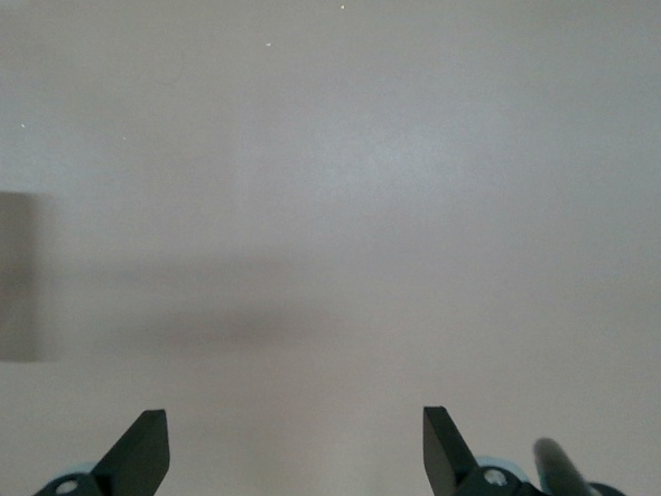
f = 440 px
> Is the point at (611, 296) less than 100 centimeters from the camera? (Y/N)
Y
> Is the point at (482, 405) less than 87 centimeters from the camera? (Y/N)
Y
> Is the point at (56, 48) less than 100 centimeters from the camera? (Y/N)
Y
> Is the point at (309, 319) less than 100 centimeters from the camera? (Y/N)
Y
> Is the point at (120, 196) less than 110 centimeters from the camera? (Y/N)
Y
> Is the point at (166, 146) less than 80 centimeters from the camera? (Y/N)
Y
